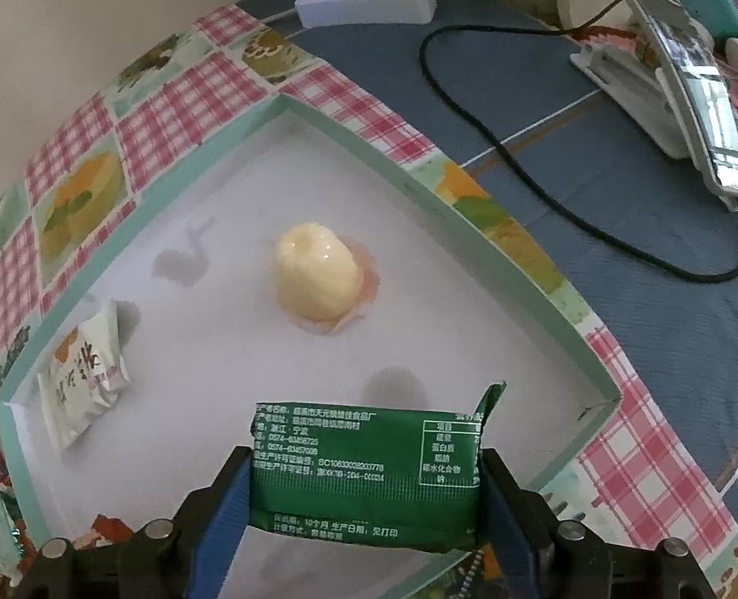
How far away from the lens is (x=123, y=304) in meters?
0.201

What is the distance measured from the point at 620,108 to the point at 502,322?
18.4 cm

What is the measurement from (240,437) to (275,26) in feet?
1.140

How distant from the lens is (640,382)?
0.455 ft

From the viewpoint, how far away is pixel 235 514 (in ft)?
0.278

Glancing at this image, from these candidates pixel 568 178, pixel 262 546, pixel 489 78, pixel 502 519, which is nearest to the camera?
pixel 502 519

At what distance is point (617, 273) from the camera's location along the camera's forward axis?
15.9 centimetres

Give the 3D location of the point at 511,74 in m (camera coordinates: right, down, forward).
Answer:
(0.095, -0.155, 0.217)

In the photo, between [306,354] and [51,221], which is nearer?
[306,354]

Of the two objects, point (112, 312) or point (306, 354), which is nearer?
point (306, 354)

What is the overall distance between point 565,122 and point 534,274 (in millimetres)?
111

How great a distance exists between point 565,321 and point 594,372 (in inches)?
0.88

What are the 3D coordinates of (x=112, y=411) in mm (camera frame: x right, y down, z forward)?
(-146, 59, 178)

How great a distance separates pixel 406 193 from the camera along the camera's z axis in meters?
0.175

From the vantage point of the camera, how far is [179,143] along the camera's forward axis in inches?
9.68

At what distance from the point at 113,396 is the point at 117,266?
0.080 m

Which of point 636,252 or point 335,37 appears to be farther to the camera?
point 335,37

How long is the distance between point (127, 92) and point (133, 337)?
274 millimetres

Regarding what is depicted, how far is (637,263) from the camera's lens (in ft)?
0.520

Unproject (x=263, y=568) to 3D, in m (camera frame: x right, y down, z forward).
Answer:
(-0.047, 0.117, 0.135)

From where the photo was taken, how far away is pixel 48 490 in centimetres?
16.6

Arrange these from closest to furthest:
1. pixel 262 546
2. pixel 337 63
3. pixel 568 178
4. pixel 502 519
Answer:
pixel 502 519 → pixel 262 546 → pixel 568 178 → pixel 337 63

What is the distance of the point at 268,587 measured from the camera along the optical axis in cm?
13.2
